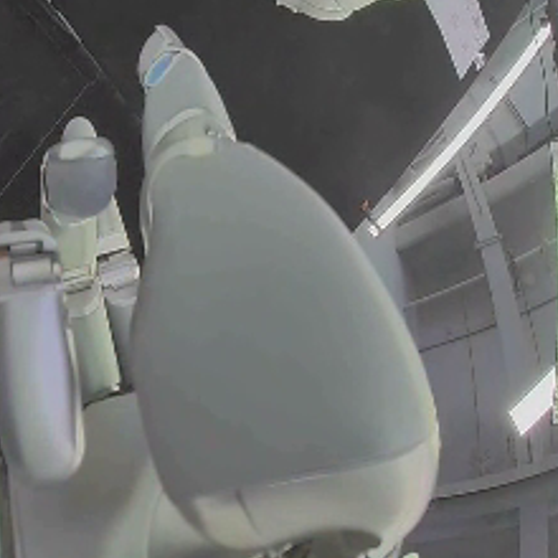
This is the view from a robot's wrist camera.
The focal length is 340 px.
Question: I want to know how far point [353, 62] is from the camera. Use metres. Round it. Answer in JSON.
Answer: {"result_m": 0.99}

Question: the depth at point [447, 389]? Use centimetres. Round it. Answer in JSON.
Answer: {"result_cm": 279}

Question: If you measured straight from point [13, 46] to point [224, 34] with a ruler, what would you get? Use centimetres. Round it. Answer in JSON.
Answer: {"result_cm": 58}

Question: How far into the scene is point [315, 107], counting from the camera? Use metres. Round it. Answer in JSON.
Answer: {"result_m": 1.02}

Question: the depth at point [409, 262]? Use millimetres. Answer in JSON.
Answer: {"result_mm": 3380}

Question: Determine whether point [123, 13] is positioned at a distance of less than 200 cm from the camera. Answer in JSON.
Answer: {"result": true}

